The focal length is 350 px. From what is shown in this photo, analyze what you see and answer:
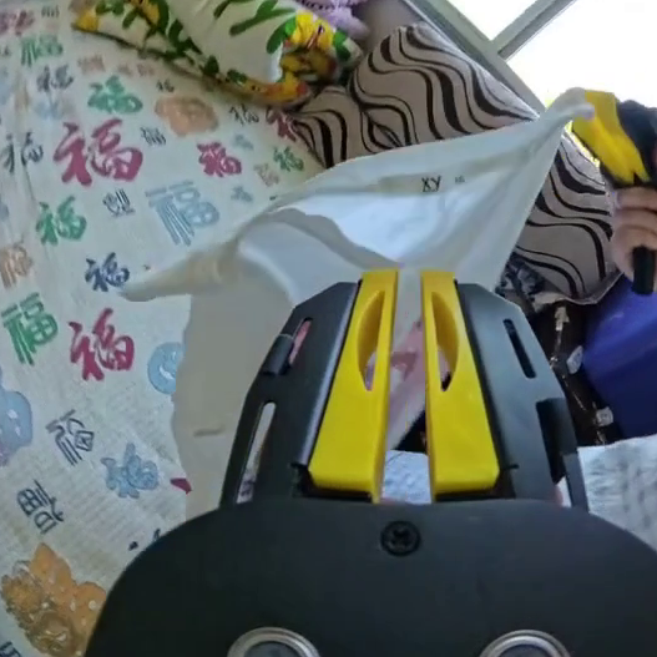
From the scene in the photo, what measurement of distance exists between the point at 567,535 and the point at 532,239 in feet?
3.418

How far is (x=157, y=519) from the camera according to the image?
0.503 meters

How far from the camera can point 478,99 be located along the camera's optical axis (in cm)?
80.9

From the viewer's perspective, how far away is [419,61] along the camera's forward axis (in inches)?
33.89

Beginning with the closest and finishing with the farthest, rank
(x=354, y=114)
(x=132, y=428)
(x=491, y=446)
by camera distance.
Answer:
(x=491, y=446)
(x=132, y=428)
(x=354, y=114)

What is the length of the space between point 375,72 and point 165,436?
1.182 metres

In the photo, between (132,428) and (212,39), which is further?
(212,39)

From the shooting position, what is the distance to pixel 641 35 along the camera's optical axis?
0.599 meters

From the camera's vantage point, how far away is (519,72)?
3.215 ft

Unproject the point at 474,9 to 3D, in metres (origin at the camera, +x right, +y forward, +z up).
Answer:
(0.525, 0.932, 1.284)

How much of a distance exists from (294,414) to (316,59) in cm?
133.9

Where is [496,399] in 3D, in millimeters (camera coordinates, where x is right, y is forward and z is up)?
(37, 73, -17)

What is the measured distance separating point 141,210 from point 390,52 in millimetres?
905

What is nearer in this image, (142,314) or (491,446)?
(491,446)

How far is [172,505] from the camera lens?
20.85 inches

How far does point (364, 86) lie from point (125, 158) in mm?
801

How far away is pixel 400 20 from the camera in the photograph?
0.942 metres

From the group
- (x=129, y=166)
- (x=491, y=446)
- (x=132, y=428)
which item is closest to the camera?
(x=491, y=446)

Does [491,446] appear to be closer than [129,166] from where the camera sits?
Yes

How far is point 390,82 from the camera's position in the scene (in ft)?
3.092

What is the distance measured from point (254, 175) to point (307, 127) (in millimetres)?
356

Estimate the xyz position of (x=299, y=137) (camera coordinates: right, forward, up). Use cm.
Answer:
(-12.8, 113.5, 66.7)

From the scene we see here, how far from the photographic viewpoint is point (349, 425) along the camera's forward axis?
76 mm
